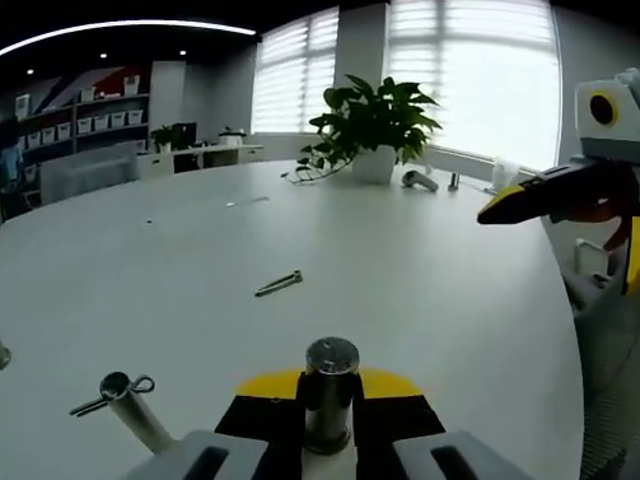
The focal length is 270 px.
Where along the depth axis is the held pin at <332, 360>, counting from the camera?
The held pin at <332, 360> has a depth from the camera of 9 cm.
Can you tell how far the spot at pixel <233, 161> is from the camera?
The camera sees the spot at pixel <233, 161> at a depth of 318 cm.
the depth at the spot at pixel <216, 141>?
By my estimate, the spot at pixel <216, 141> is 484 cm from the camera.
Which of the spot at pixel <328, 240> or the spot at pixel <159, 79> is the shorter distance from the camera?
Out of the spot at pixel <328, 240> and the spot at pixel <159, 79>, closest to the camera is the spot at pixel <328, 240>.
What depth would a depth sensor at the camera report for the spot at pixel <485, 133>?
From the lens, the spot at pixel <485, 133> is about 191 cm away.
